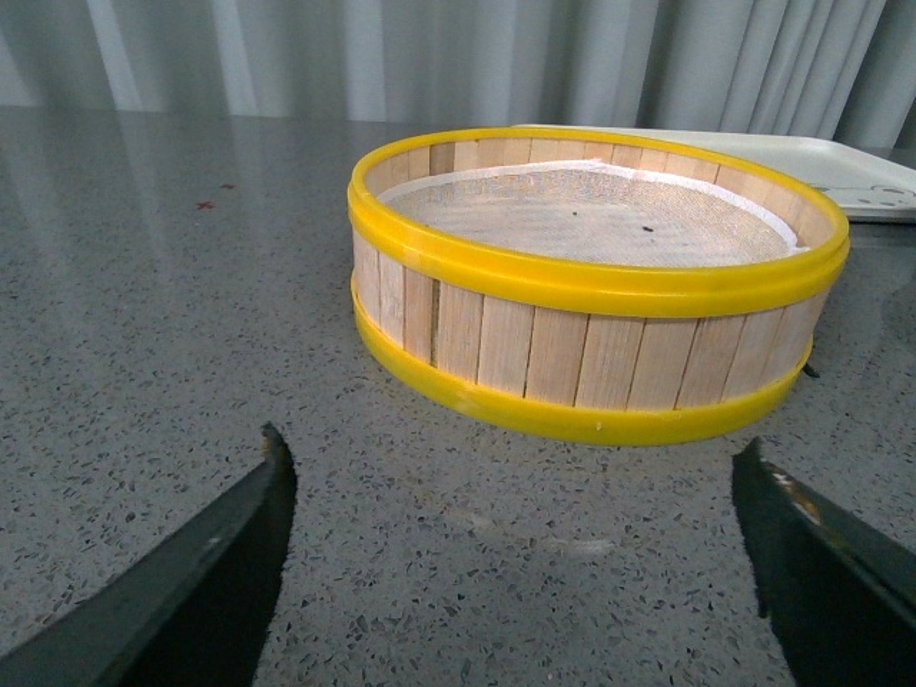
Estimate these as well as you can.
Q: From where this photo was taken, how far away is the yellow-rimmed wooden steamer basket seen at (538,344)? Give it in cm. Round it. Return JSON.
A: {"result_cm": 19}
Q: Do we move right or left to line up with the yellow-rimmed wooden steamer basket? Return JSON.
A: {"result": "right"}
